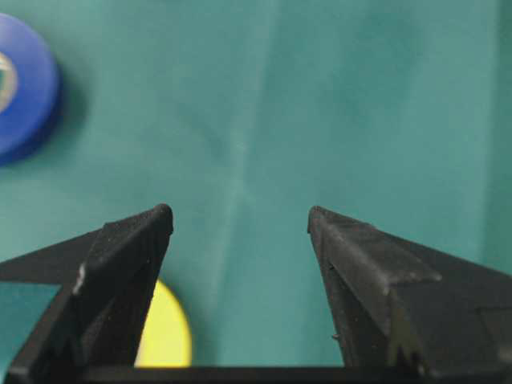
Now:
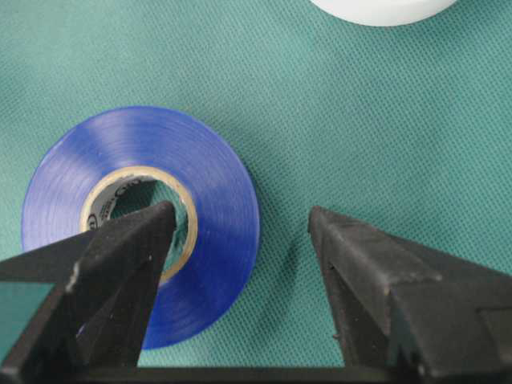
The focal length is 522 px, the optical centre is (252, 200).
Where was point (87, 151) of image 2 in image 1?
out of view
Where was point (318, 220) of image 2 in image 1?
on the gripper
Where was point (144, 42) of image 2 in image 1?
out of view
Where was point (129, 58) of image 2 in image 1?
out of view
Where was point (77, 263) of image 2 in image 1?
on the gripper
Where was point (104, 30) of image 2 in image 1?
out of view
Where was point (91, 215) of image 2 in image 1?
out of view
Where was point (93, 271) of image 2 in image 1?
on the gripper
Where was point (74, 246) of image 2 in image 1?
on the gripper
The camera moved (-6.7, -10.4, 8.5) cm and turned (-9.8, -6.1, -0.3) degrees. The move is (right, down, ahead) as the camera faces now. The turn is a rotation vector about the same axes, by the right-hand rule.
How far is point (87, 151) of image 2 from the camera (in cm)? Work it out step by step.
Match in image 1: out of view, so can't triangulate
Estimated depth ~ 15.5 cm
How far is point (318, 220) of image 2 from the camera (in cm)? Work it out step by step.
Match in image 1: it moves with the camera, so can't triangulate
Estimated depth ~ 14.7 cm
